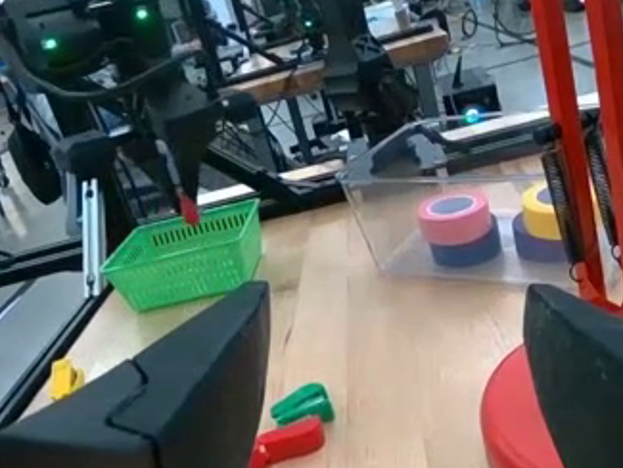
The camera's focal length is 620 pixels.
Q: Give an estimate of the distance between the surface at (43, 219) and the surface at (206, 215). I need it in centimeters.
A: 320.8 cm.
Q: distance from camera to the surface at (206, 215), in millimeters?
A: 699 mm.
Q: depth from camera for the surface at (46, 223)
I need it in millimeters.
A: 3513 mm.
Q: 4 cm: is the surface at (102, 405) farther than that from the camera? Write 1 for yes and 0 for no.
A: 1
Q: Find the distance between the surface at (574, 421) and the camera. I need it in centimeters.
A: 8.7 cm.
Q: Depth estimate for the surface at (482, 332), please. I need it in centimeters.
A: 44.0 cm.
